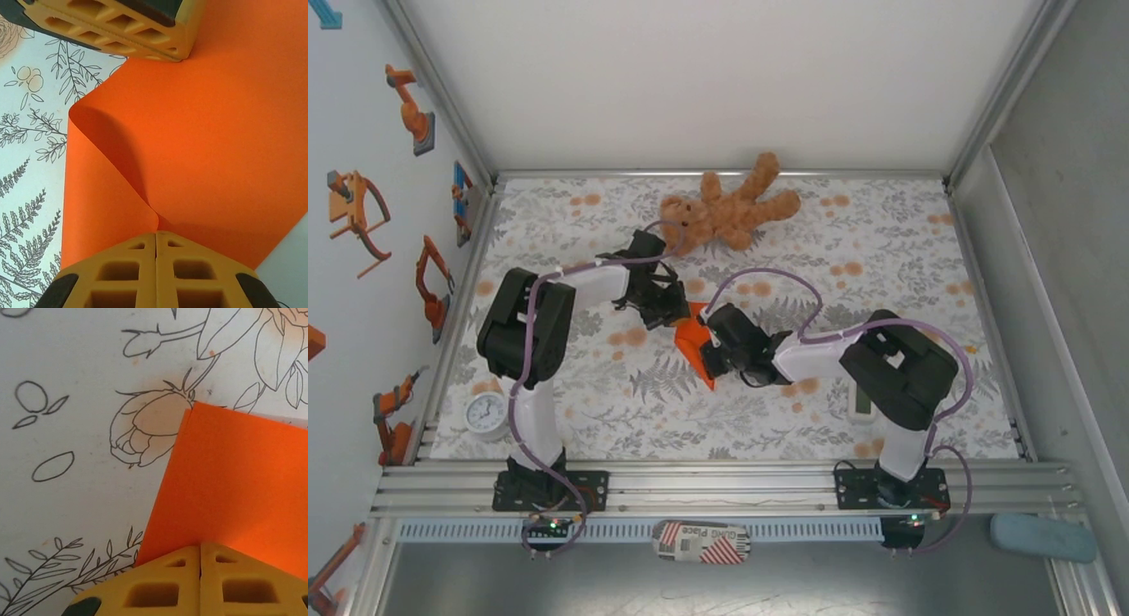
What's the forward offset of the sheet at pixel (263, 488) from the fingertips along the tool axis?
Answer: 10 millimeters
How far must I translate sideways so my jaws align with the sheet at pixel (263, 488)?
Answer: 18 millimeters right
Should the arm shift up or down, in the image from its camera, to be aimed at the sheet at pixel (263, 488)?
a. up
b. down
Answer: a
